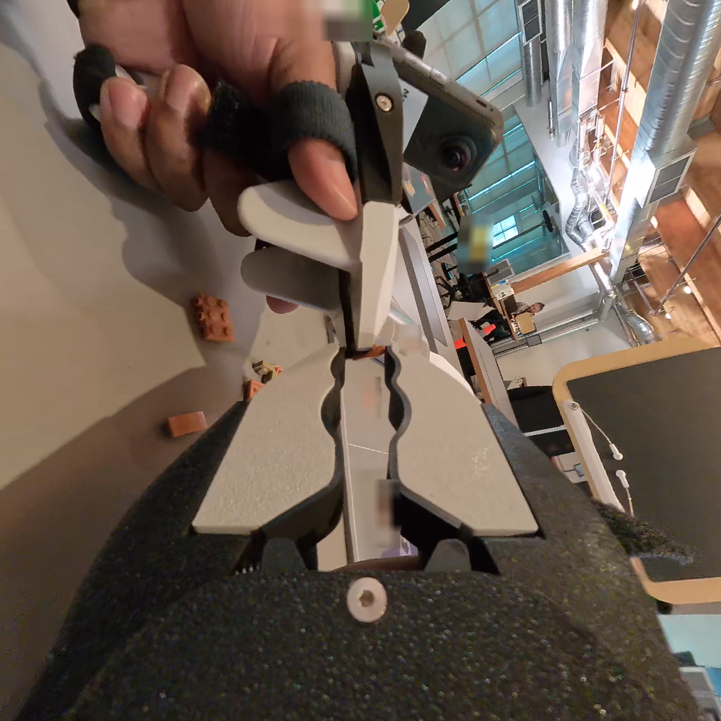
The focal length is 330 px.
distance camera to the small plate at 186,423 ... 14.0 centimetres
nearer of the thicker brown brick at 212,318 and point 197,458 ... point 197,458
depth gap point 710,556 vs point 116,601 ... 35.2 centimetres
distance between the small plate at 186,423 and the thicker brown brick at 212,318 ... 5.6 centimetres
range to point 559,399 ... 53.3 centimetres
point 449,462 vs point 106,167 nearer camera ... point 449,462
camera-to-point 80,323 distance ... 12.6 centimetres
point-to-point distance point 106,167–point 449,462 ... 19.7 centimetres
